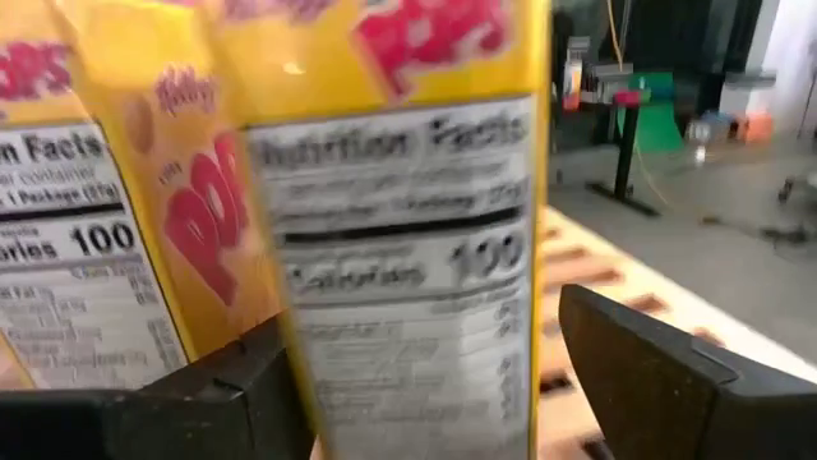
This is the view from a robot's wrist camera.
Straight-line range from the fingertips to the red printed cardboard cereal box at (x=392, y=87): 0.072m.
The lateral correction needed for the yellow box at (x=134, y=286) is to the left.
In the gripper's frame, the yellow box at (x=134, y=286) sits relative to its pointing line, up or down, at 0.016m up.
